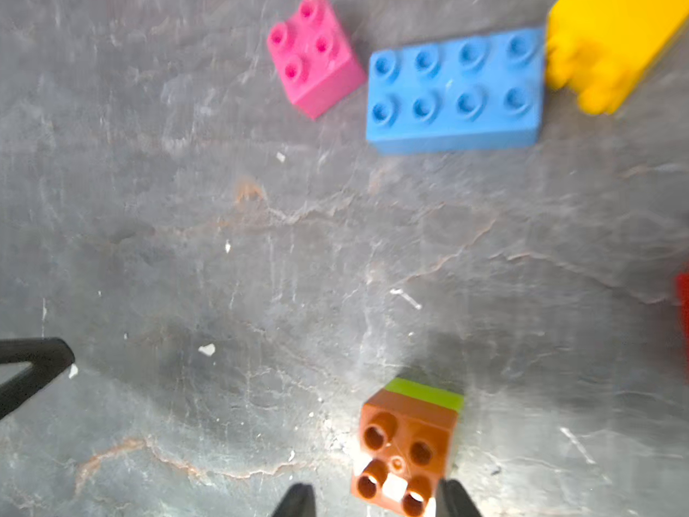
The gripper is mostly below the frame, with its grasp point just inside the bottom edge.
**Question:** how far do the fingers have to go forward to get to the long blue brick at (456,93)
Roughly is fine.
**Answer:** Close to 9cm.

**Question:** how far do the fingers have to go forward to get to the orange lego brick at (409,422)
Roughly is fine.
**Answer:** Close to 3cm.

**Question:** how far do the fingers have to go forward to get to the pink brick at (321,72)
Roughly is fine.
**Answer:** Close to 11cm.

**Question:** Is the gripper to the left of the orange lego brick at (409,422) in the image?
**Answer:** Yes

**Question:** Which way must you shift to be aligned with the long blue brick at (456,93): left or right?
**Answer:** Right!

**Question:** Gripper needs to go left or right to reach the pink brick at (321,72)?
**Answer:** Easy: left.

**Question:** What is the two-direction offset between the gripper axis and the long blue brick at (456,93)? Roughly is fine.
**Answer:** The gripper should go 3cm right and 9cm up.

